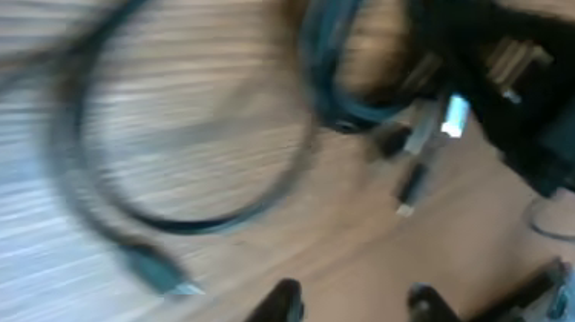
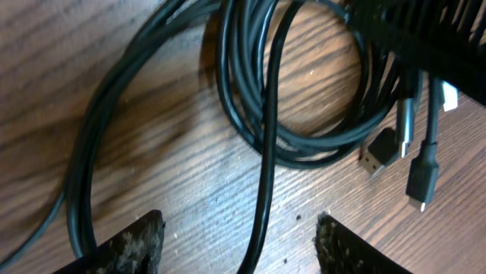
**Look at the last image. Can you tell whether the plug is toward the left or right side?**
Right.

